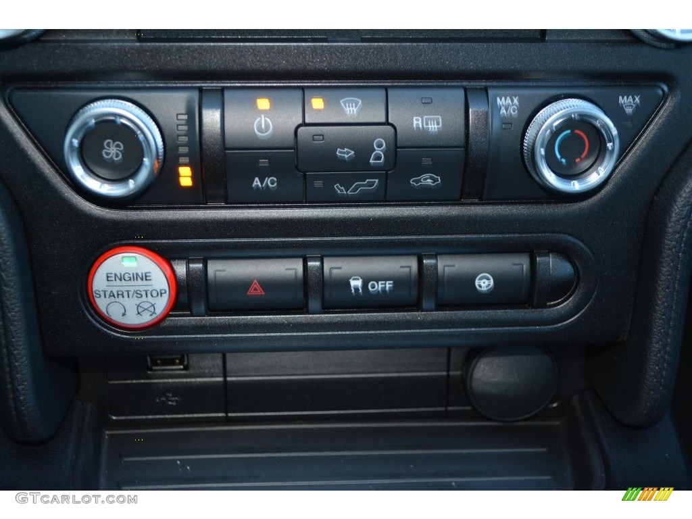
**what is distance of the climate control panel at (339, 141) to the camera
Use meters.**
Close to 0.427 m.

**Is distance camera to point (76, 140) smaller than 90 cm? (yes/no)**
Yes.

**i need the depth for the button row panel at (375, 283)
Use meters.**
Looks like 0.450 m.

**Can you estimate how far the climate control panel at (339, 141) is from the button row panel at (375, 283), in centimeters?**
About 6.1 cm, straight-line.

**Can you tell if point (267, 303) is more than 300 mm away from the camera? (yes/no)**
Yes.

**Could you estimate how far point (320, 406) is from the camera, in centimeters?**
The depth is 50.9 cm.

